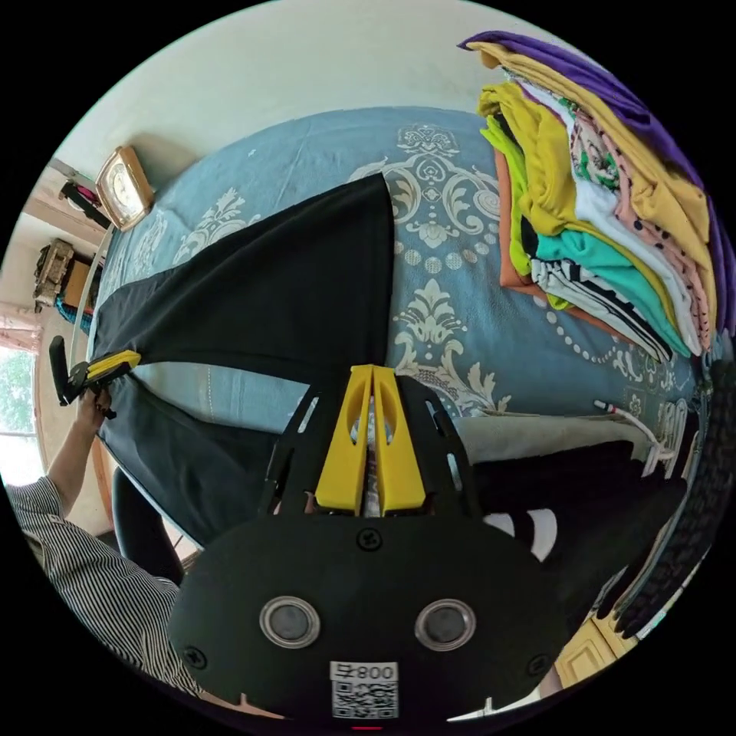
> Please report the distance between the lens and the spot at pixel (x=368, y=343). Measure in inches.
9.9 in
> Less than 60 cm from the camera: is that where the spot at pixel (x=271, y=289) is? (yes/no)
yes
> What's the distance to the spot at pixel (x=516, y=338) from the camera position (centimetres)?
22.6 cm
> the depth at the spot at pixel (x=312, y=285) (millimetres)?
267 mm
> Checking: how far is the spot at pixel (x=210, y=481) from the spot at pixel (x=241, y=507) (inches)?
2.8 in
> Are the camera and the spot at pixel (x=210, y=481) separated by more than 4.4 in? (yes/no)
yes
